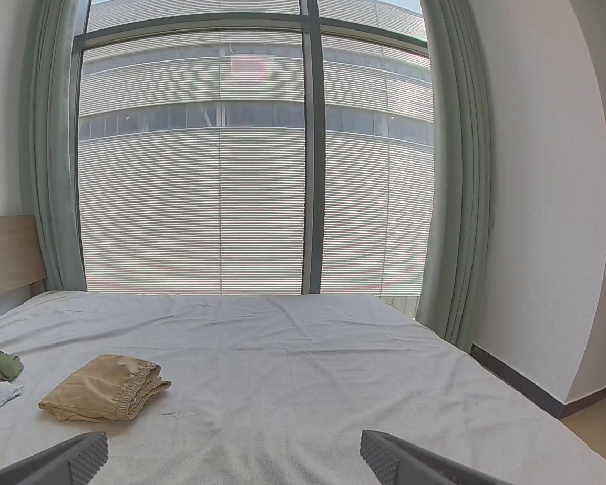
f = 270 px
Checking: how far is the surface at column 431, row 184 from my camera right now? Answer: 167.4 cm
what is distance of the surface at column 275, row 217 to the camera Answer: 159.7 cm
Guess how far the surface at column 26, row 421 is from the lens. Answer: 28.4 cm
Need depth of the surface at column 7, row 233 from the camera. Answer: 87.3 cm
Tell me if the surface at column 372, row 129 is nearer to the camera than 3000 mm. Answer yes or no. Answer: yes
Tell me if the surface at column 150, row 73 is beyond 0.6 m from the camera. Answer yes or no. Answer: yes
